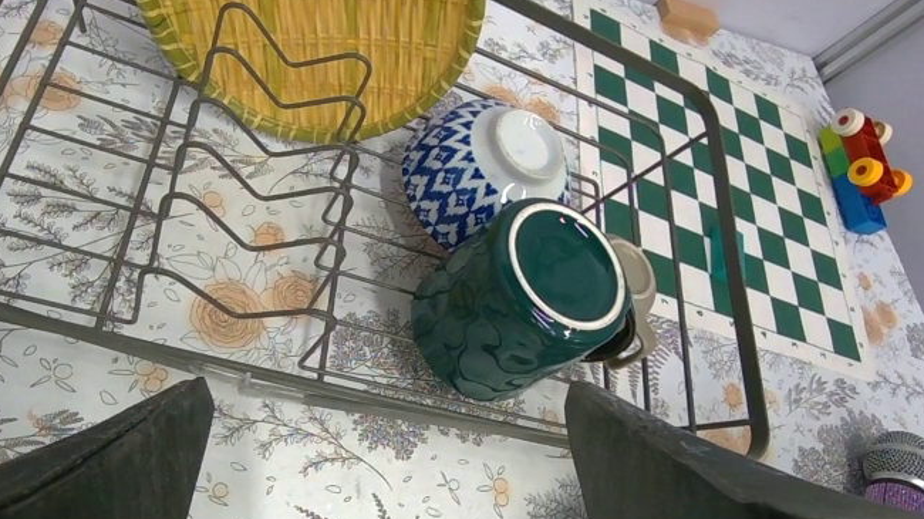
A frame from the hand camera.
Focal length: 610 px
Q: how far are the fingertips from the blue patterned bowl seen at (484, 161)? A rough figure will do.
24 centimetres
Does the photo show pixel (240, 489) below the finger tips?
yes
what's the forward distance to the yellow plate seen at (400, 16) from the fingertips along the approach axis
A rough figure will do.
25 centimetres
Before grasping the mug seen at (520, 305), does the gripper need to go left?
no
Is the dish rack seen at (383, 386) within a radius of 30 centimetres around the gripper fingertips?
yes
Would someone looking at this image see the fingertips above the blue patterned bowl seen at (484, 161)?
no
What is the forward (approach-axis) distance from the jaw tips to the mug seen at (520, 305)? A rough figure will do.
10 centimetres
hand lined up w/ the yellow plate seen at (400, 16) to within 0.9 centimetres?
no
